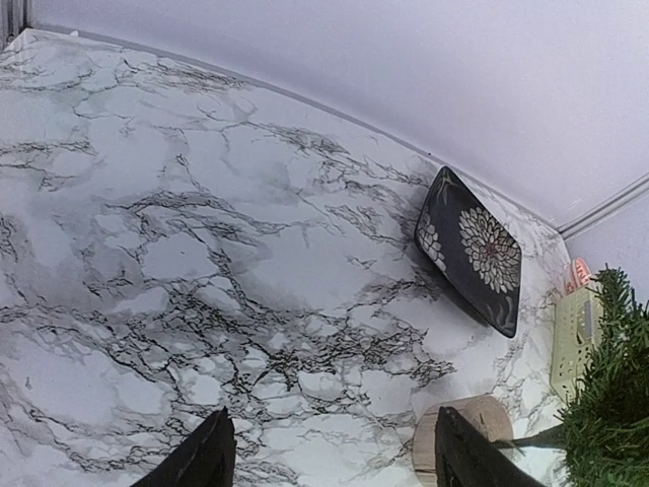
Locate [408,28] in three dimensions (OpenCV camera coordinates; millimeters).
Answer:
(95, -271, 353)

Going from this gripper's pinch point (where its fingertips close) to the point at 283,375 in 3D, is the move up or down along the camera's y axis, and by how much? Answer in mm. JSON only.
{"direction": "down", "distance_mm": 40}

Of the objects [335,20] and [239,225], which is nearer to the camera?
[239,225]

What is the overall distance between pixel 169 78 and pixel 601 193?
910mm

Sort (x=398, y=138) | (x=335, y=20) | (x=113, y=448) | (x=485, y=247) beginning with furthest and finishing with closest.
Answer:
(x=398, y=138) → (x=485, y=247) → (x=335, y=20) → (x=113, y=448)

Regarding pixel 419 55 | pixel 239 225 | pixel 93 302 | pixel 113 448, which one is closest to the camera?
pixel 113 448

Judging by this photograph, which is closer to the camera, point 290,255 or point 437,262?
point 290,255

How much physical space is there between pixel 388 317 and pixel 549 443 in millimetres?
185

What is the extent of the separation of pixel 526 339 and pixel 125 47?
0.655 meters

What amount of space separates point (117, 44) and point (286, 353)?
38.2 cm

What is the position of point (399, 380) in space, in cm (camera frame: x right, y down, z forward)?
(6.2, 11.8, 29.1)

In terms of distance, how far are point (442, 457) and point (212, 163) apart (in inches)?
11.32

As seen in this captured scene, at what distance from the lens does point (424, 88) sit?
43.6cm

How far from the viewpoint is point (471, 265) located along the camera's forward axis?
41.9 cm

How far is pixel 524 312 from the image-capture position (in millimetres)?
466

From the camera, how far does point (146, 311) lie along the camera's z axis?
0.209 m

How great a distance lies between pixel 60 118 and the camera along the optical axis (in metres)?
0.224

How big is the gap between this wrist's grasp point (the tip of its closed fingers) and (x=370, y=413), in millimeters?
191

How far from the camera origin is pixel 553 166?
57.8 cm

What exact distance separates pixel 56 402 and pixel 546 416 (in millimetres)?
558

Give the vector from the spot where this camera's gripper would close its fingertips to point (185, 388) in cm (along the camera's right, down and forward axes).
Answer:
(-9.8, 3.8, 10.8)

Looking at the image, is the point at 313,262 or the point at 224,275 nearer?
the point at 224,275

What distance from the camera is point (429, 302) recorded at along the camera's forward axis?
35.8 cm

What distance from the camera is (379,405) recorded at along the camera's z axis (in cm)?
27.0

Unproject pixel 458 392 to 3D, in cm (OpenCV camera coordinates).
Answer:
(13.5, 15.0, 32.3)

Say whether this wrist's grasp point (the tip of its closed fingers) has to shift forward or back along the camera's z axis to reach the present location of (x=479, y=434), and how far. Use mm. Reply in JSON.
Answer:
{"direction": "back", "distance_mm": 21}

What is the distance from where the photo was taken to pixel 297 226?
1.020 ft
